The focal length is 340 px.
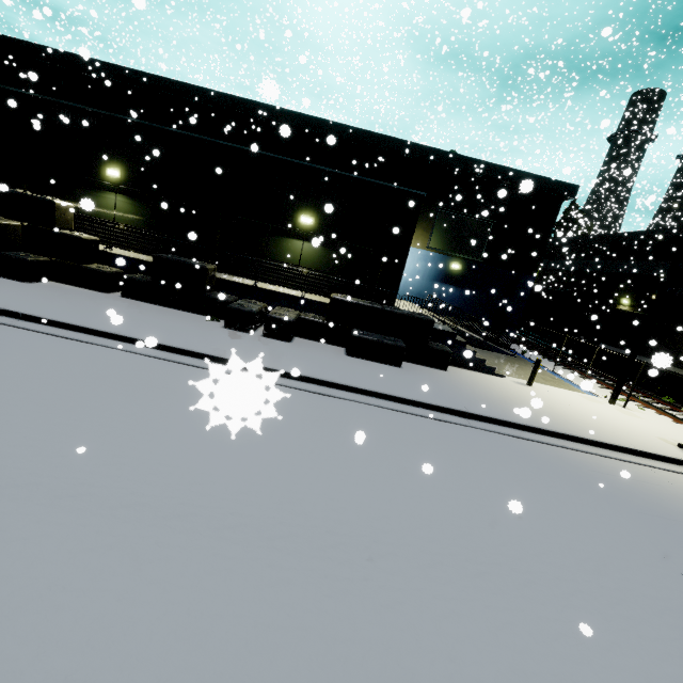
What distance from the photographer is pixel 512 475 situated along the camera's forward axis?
7.11 meters

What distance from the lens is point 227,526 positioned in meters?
4.23

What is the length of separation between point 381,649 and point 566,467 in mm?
6840

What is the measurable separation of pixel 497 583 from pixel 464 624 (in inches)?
36.6

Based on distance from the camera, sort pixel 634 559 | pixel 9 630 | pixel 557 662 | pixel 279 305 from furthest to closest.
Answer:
pixel 279 305 > pixel 634 559 > pixel 557 662 > pixel 9 630

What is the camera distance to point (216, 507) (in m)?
4.47

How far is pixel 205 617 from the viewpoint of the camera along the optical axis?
319 centimetres

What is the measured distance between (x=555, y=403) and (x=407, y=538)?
10.1 meters

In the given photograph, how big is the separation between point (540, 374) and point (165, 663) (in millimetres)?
18761

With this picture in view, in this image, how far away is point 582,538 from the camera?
18.5 ft

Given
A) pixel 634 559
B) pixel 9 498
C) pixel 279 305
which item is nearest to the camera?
pixel 9 498

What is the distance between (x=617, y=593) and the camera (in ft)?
15.2

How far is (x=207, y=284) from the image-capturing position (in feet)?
41.3

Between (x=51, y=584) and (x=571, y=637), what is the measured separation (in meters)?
5.44

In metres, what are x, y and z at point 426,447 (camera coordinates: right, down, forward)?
(1.84, 2.30, 7.40)

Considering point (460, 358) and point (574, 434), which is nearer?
point (574, 434)

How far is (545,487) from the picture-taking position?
6949mm

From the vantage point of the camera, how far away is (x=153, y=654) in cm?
282

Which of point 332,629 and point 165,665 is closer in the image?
point 165,665

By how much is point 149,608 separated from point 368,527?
2.67 metres

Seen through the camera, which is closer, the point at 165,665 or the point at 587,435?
the point at 165,665

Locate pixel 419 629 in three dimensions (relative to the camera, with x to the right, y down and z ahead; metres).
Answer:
(0.81, 2.99, 3.55)

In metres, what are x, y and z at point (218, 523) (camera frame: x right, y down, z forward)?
(-1.53, 2.26, 4.24)
